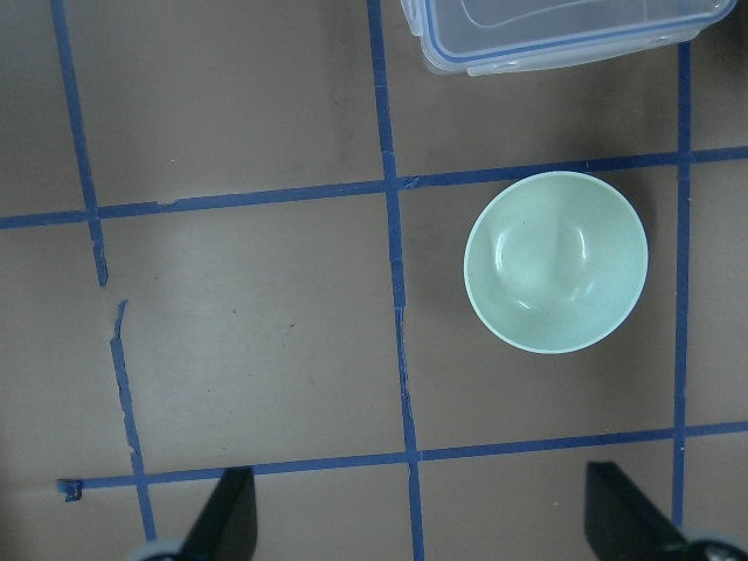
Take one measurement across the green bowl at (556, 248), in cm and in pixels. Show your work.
Physical span ≈ 13.6 cm
Edges: (555, 172), (555, 352)
Apparent span = 352 - 172 = 180 px
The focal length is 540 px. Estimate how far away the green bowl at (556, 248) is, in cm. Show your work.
Distance from the camera = focal length × physical span / apparent span = 540 × 13.6 / 180 = 40.8 cm
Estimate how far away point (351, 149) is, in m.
0.436
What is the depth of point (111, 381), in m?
0.473
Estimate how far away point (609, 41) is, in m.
0.352
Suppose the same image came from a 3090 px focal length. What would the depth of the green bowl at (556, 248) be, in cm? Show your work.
Distance from the camera = focal length × physical span / apparent span = 3090 × 13.6 / 180 = 233.5 cm
